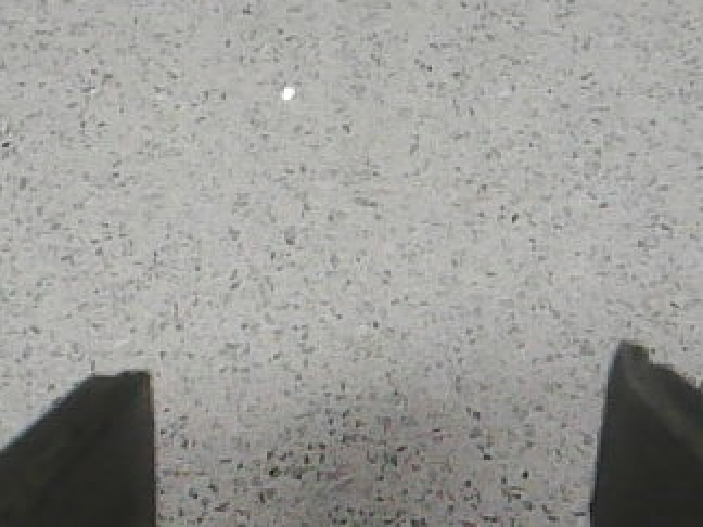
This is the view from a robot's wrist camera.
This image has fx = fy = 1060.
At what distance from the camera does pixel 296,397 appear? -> 0.28 meters.
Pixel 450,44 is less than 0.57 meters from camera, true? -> Yes.
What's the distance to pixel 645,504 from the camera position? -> 0.11 meters.
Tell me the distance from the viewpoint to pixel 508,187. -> 0.30 meters.
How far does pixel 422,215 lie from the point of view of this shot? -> 0.30 meters.
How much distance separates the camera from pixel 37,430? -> 0.10 meters.
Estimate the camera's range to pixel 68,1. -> 0.32 meters.
